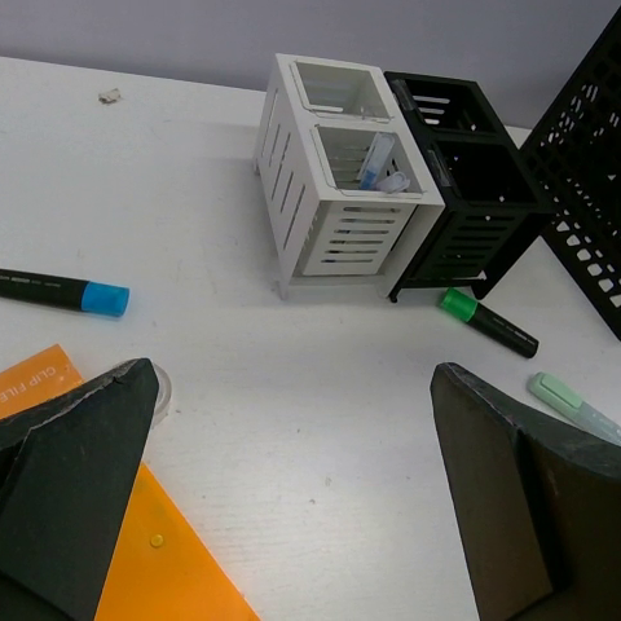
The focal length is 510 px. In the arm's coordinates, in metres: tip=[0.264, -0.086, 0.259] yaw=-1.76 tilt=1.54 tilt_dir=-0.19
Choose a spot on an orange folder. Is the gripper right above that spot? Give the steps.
Orange folder: at (166, 558)
Going straight down, the gripper lands at: (208, 552)
Error right in the image ≈ -0.028 m
Error up in the image ≈ -0.005 m
Image right, in the arm's axes = (cos(yaw), sin(yaw)) = (cos(-1.76), sin(-1.76)) = (-0.188, -0.982)
Image up, in the arm's axes = (-sin(yaw), cos(yaw)) = (0.982, -0.188)
Move = error right × image right + error up × image up = -0.028 × (-0.188, -0.982) + (-0.005) × (0.982, -0.188) = (0.000, 0.028) m
New position = tip + move = (0.264, -0.086) + (0.000, 0.028) = (0.264, -0.058) m
Distance to move = √(0.000² + 0.028²) = 0.028 m
Lined up (within 0.02 m)? 0.028 ≥ 0.02, so no
